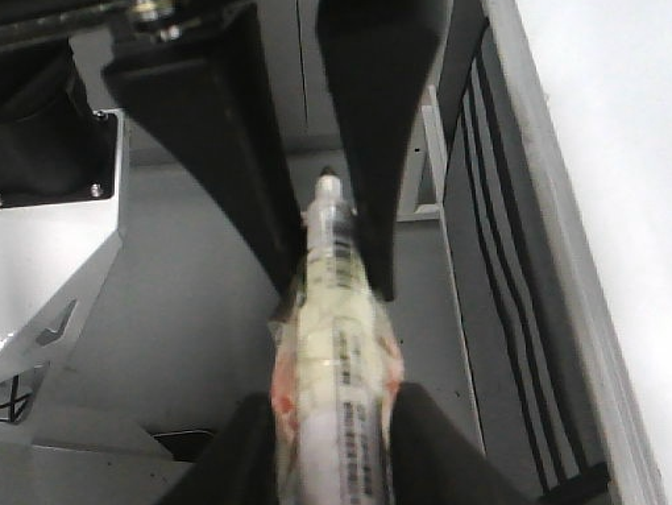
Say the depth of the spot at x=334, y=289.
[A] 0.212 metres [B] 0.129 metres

[B] 0.129 metres

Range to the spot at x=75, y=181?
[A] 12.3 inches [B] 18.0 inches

[B] 18.0 inches

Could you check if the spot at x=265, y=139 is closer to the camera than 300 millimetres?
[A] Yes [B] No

[A] Yes

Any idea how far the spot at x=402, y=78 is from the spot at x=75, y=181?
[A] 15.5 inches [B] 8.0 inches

[A] 15.5 inches

